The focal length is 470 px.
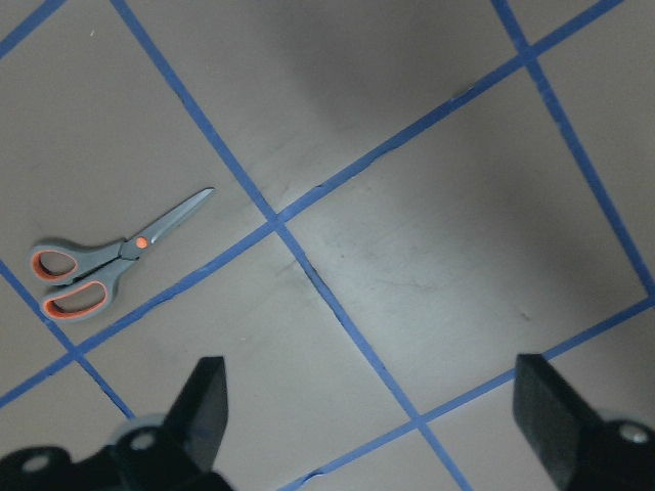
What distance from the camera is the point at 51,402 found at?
45.9 cm

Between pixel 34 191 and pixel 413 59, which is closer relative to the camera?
pixel 413 59

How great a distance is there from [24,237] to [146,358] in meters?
0.153

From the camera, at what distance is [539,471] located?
0.438 meters

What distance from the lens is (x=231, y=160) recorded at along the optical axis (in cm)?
39.2

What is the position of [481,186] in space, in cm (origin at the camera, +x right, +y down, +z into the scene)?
(12.0, -4.7, 38.1)

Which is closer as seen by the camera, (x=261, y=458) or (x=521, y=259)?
(x=521, y=259)

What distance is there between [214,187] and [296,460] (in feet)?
0.879

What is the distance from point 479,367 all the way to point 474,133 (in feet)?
0.662

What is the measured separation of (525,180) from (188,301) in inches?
11.95

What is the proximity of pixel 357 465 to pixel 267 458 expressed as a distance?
8.6 cm

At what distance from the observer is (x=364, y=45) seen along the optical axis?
1.193ft

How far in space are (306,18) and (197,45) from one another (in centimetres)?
9.1

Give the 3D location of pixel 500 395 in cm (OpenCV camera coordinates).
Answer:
(15.1, 13.5, 42.2)

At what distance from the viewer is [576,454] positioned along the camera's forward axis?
0.336 feet

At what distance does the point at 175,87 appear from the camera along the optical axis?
1.263 ft

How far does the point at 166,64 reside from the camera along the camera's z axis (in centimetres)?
37.9

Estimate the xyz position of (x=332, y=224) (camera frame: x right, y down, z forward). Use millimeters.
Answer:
(0, -17, 398)

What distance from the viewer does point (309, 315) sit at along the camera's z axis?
0.418m

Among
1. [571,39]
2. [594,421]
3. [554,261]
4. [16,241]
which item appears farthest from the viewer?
[16,241]

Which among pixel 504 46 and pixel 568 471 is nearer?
pixel 568 471

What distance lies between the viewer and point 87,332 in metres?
0.439

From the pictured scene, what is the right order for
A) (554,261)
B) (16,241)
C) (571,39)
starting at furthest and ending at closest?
(16,241) > (554,261) > (571,39)
